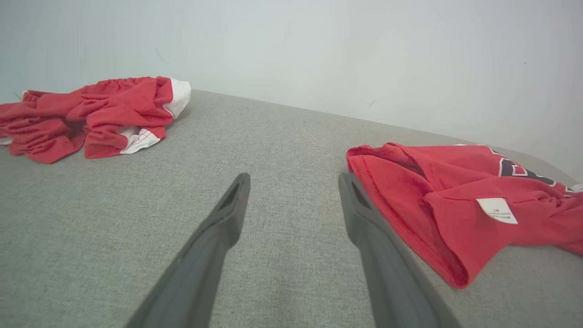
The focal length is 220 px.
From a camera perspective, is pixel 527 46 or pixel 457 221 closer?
pixel 457 221

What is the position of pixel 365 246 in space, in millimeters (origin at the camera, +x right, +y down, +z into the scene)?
(26, 26, 78)

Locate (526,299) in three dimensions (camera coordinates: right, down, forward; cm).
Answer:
(22.5, 12.2, 19.9)

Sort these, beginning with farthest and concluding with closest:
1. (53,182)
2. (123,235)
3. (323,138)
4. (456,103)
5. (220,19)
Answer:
(456,103)
(220,19)
(323,138)
(53,182)
(123,235)

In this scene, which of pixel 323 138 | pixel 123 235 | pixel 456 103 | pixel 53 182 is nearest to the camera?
pixel 123 235

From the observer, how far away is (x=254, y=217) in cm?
21.2

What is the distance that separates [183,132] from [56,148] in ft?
0.439

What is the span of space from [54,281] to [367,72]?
0.676 m

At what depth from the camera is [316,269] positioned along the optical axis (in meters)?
0.187

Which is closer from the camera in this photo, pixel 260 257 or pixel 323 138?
pixel 260 257

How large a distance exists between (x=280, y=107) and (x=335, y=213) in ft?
0.910

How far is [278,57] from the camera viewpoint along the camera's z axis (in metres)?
0.565

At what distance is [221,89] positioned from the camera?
61.0 centimetres

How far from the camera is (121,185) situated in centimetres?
21.4

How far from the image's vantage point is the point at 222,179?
0.241 m

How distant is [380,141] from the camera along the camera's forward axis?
378 mm

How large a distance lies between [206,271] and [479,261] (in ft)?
0.866

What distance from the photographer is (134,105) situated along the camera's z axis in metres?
0.265

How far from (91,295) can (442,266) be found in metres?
0.290

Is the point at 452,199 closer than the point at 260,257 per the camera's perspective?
No

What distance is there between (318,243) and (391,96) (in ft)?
1.863

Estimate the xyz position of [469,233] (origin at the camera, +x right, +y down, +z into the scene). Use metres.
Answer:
(0.178, 0.060, 0.217)

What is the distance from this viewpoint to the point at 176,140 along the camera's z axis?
0.279 m
